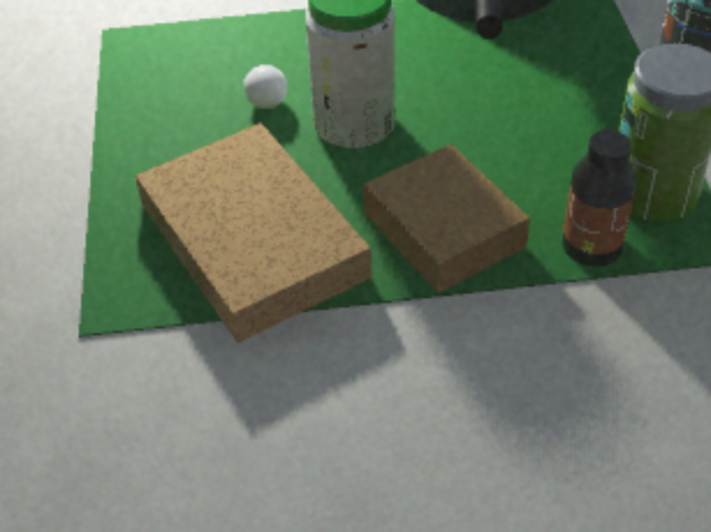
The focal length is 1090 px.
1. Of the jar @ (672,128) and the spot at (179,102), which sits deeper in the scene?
The spot at (179,102)
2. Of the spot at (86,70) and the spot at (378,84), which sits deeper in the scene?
The spot at (86,70)
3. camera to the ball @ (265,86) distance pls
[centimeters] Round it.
97 cm
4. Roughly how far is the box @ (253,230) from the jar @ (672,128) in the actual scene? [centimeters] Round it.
32 cm
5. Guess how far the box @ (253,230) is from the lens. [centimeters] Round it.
84 cm
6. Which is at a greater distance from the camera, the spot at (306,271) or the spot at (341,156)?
The spot at (341,156)
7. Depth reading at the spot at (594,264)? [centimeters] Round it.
85 cm
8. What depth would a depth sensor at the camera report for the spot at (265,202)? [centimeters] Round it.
86 cm
